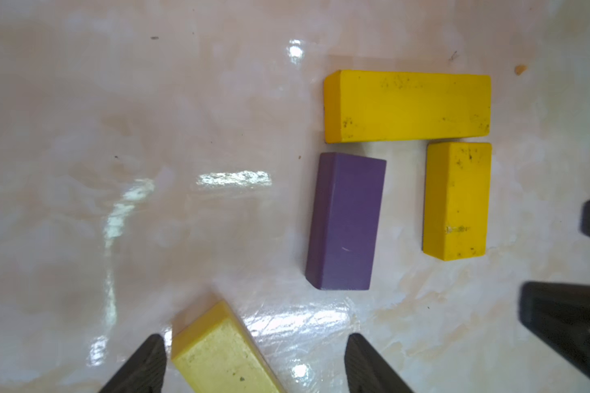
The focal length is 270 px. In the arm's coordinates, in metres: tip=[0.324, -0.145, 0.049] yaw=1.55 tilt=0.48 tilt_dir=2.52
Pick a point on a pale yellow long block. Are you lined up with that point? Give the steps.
Pale yellow long block: pixel (240, 374)
Going straight down, the gripper lands at: (237, 299)
Offset right in the image ≈ -0.001 m
Offset up in the image ≈ -0.026 m
Image right, in the arm's axes = (cos(yaw), sin(yaw)) = (cos(1.55), sin(1.55)) = (0.021, 1.000)
Image up, in the arm's axes = (-sin(yaw), cos(yaw)) = (-1.000, 0.021)
Move = offset right · image right + offset up · image up = -0.001 · (0.021, 1.000) + (-0.026) · (-1.000, 0.021) = (0.026, -0.002) m
Target = tip + move = (0.324, -0.145) + (0.026, -0.002) = (0.350, -0.147) m
Length of the move = √(0.026² + (-0.002)²) = 0.026 m
Lined up (within 0.02 m)? 0.026 ≥ 0.02, so no
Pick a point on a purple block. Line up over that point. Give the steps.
Purple block: pixel (345, 222)
Going straight down, the gripper lands at: (237, 299)
Offset right in the image ≈ 0.048 m
Offset up in the image ≈ 0.035 m
Image right, in the arm's axes = (cos(yaw), sin(yaw)) = (cos(1.55), sin(1.55)) = (0.021, 1.000)
Image up, in the arm's axes = (-sin(yaw), cos(yaw)) = (-1.000, 0.021)
Move = offset right · image right + offset up · image up = 0.048 · (0.021, 1.000) + 0.035 · (-1.000, 0.021) = (-0.034, 0.049) m
Target = tip + move = (0.324, -0.145) + (-0.034, 0.049) = (0.290, -0.096) m
Length of the move = √((-0.034)² + 0.049²) = 0.060 m
Lined up already (within 0.02 m)? 0.060 ≥ 0.02, so no
